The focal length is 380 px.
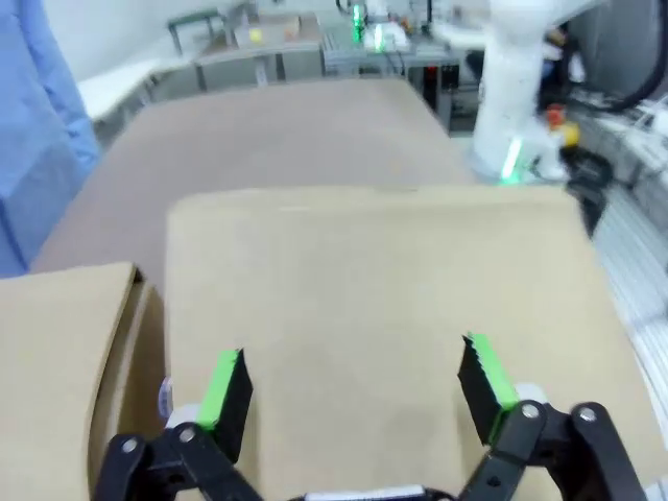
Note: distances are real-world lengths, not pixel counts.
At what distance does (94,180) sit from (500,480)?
63.9cm

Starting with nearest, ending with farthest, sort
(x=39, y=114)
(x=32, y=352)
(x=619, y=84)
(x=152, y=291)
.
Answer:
(x=32, y=352)
(x=152, y=291)
(x=39, y=114)
(x=619, y=84)

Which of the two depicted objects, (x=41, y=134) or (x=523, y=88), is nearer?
(x=41, y=134)

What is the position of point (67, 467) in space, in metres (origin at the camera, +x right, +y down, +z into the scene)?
(-0.132, 0.104, 0.132)

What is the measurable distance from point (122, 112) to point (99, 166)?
1.927 feet

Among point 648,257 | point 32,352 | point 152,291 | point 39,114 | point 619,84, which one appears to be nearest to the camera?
point 32,352

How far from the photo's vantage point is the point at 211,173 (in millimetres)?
492

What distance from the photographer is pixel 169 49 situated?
66.49 inches

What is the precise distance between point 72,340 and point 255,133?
18.37 inches

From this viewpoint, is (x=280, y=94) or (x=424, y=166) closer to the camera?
(x=424, y=166)

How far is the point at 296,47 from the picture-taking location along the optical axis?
1459mm

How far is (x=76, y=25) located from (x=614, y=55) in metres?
3.982

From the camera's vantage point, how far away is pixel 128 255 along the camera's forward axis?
0.384 meters

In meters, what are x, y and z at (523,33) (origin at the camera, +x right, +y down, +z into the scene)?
(0.305, -0.358, 0.482)

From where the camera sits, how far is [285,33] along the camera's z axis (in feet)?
4.842

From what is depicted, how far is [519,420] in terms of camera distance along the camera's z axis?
84 millimetres

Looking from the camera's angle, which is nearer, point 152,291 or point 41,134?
point 152,291

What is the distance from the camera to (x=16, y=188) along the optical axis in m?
0.366

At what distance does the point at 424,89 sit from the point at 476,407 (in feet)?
6.888

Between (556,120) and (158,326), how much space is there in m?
0.860

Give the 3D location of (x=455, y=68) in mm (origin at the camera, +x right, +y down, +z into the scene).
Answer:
(580, -896, 1593)

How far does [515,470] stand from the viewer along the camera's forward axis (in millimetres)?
68

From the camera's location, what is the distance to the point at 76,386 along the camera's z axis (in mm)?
161
